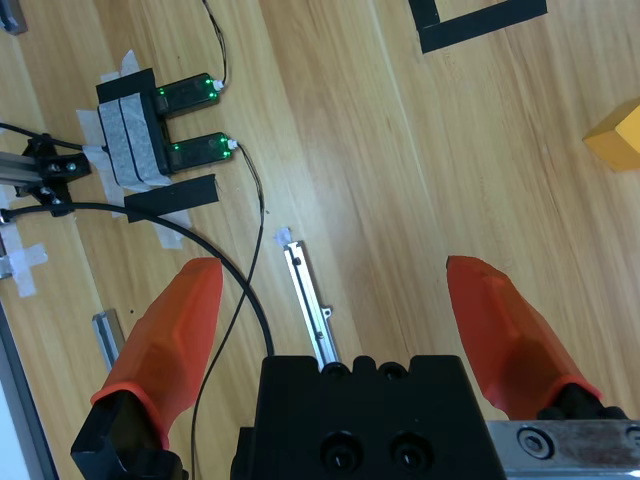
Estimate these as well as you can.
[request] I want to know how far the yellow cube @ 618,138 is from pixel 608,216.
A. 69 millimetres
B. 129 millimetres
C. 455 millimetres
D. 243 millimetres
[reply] A
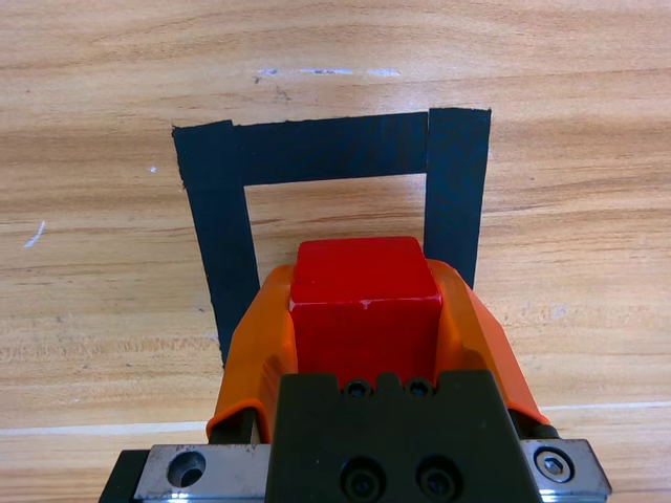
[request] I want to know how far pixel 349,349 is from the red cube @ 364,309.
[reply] 14 millimetres.
